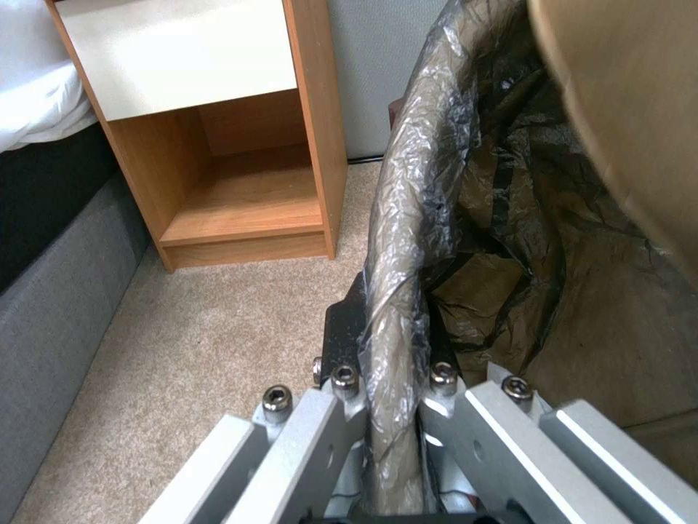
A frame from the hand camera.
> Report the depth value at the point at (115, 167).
721 mm
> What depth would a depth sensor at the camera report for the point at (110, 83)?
579 mm
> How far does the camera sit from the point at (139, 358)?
632 mm
